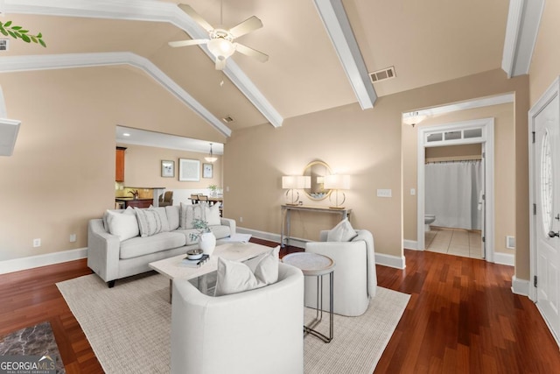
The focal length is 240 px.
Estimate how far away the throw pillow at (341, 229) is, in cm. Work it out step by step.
Opposite edges: (327, 241), (351, 224)
True size ~ 32.4 cm
Size in the image = sqrt((351 - 327)**2 + (241 - 224)**2) = 29 px
Distance from the camera = focal length * true size / size in the image = 240 * 32.4 / 29 = 268.1 cm
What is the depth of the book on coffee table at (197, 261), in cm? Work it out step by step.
Opposite edges: (181, 262), (209, 259)
True size ~ 28.4 cm
Size in the image = sqrt((209 - 181)**2 + (262 - 259)**2) = 28 px
Distance from the camera = focal length * true size / size in the image = 240 * 28.4 / 28 = 243.4 cm
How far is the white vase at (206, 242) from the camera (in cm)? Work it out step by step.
Opposite edges: (208, 231), (208, 256)
True size ~ 26.2 cm
Size in the image = 256 - 231 = 25 px
Distance from the camera = focal length * true size / size in the image = 240 * 26.2 / 25 = 251.5 cm
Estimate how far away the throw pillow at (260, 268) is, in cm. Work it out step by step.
Opposite edges: (245, 263), (280, 247)
True size ~ 24.0 cm
Size in the image = sqrt((280 - 245)**2 + (263 - 247)**2) = 38 px
Distance from the camera = focal length * true size / size in the image = 240 * 24.0 / 38 = 151.6 cm
